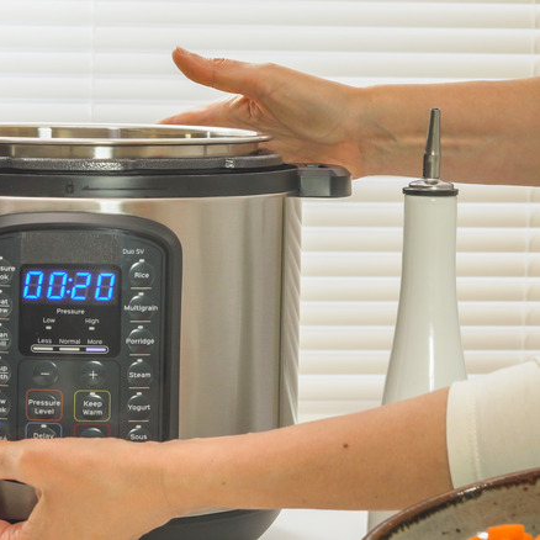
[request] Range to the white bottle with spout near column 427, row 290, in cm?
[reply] 111.1
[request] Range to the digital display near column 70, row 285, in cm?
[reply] 107.4
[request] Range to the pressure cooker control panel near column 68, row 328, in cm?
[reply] 107.6
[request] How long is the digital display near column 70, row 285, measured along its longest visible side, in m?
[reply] 0.064
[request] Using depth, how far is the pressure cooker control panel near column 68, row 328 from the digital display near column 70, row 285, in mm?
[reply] 28
